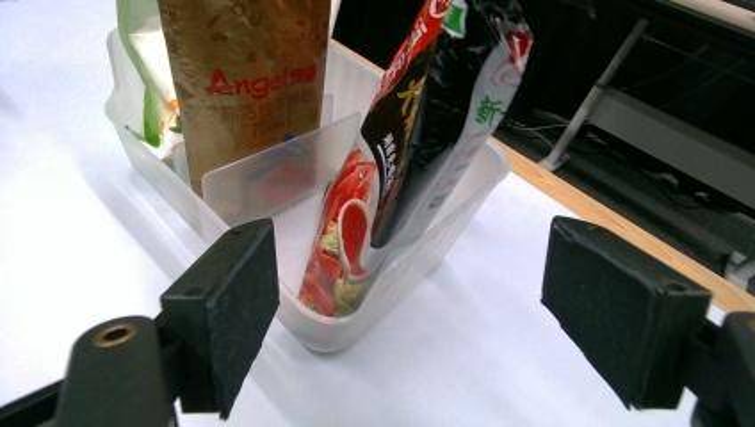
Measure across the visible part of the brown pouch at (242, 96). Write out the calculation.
Physical span ~ 8.1 cm
Edge pixels: (177, 96), (321, 96)
Span in pixels = 321 - 177 = 144 px
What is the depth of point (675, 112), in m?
1.534
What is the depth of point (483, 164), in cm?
23.5
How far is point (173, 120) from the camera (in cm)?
24.8
